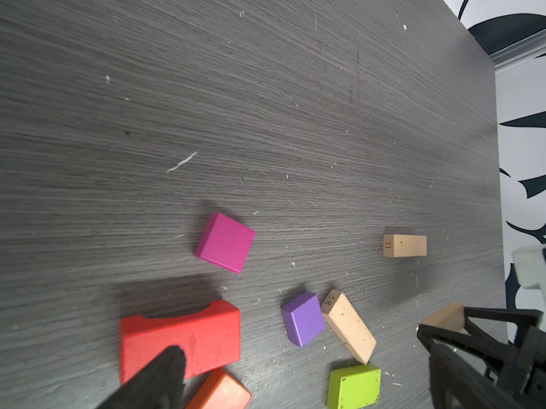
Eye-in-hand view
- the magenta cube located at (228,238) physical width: 3.2 centimetres
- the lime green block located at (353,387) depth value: 23.8 centimetres
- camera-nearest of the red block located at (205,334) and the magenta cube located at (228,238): the red block
